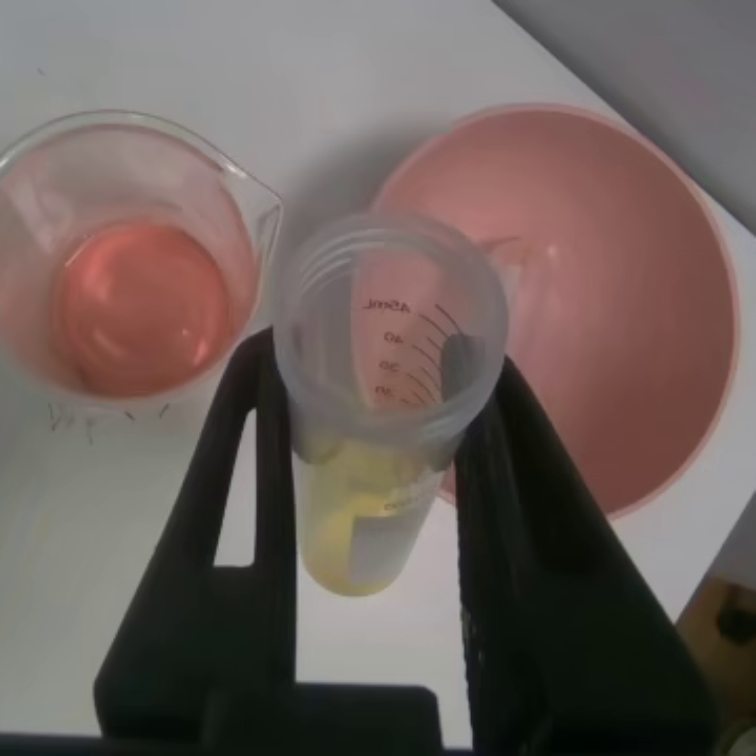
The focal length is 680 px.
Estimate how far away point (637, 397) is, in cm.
27.7
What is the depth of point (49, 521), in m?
0.273
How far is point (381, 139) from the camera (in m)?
0.305
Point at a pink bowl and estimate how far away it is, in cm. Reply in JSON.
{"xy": [553, 185], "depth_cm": 27.5}
